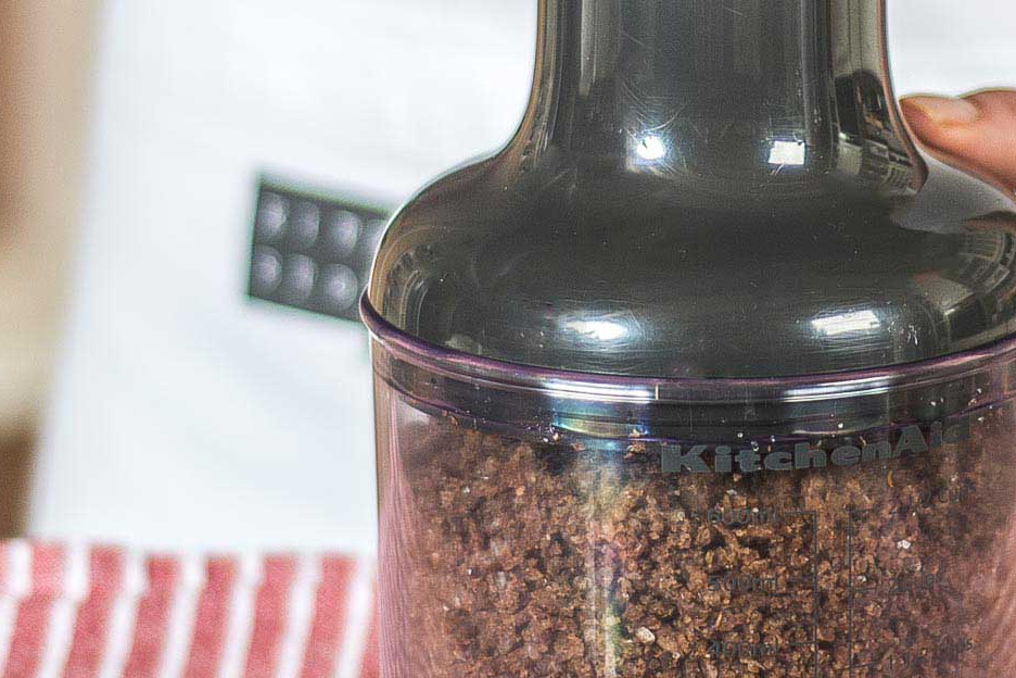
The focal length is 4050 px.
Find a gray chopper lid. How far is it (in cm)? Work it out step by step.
Pixel: (709, 183)
Edges: (403, 210), (1010, 196)
Apparent size = √((1010 − 403)² + (210 − 196)²) = 607 px
True size ≈ 10.9 cm
Depth = focal length × true size / apparent size = 4050 × 10.9 / 607 = 72.7 cm
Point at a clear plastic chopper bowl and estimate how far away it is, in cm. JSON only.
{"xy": [713, 652], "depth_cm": 72.4}
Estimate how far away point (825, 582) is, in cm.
72.4
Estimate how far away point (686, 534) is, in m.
0.72
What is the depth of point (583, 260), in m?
0.72
